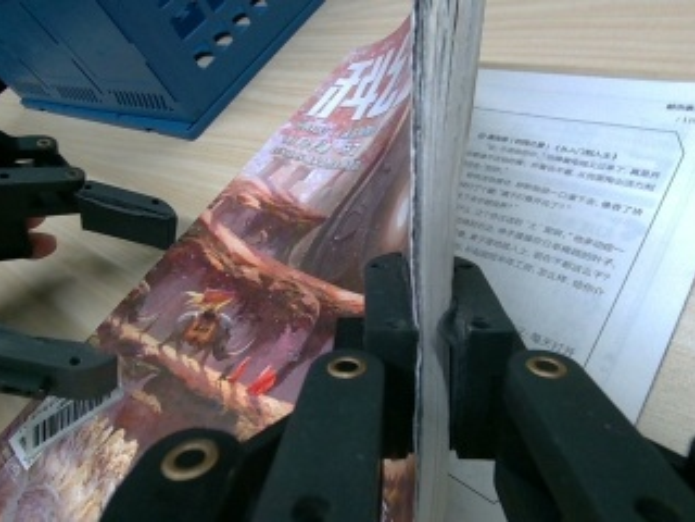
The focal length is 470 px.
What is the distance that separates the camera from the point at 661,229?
0.140 meters

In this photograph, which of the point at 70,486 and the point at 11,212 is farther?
the point at 11,212

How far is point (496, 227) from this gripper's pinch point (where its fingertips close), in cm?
6.7

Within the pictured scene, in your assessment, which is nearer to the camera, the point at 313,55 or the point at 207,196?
the point at 207,196

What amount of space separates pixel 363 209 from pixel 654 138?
0.359 ft

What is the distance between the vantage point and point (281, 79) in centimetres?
28.5

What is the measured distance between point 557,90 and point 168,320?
187mm

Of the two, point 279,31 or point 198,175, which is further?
point 279,31

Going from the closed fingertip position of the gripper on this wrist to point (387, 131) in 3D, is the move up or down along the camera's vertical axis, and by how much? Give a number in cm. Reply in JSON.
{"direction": "up", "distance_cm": 6.6}

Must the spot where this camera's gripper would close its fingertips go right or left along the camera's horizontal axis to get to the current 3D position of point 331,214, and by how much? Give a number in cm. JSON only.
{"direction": "left", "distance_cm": 2.2}

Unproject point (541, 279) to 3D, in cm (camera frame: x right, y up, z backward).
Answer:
(6.2, -0.6, -14.6)

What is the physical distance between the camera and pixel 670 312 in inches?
4.95

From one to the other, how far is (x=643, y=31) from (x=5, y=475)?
1.017 feet

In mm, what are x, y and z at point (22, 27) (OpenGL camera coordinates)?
(-201, 145, -303)

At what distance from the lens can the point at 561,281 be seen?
0.471 ft

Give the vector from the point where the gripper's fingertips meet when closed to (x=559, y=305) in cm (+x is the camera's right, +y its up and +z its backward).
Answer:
(4.9, -0.7, -2.8)

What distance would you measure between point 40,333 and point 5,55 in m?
0.251

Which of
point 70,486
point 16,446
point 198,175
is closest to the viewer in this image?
point 70,486

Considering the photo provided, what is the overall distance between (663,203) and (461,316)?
0.356 feet

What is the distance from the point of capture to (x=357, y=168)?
0.209 m

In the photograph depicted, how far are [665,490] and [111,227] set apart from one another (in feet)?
0.713

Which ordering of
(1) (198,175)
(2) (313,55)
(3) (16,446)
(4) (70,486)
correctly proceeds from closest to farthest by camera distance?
(4) (70,486), (3) (16,446), (1) (198,175), (2) (313,55)

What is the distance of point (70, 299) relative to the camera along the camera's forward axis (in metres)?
0.233

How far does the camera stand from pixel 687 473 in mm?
54

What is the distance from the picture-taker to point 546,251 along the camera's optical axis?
0.152 meters

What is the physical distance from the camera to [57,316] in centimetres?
22.9

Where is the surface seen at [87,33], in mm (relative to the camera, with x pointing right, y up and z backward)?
(-143, 126, -268)
